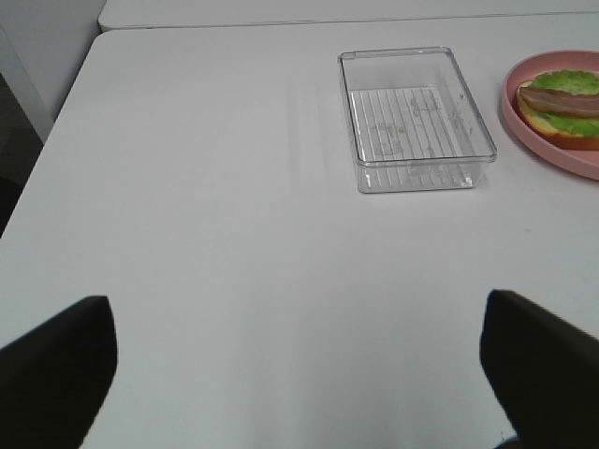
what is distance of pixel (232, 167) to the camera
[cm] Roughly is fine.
Looks like 50 cm.

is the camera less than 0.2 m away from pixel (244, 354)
No.

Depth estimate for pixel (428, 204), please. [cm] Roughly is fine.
That's 46 cm.

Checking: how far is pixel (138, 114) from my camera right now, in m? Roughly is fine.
It's about 0.56 m away.

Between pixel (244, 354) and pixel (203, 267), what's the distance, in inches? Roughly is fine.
My estimate is 4 in.

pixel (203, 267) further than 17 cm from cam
Yes.

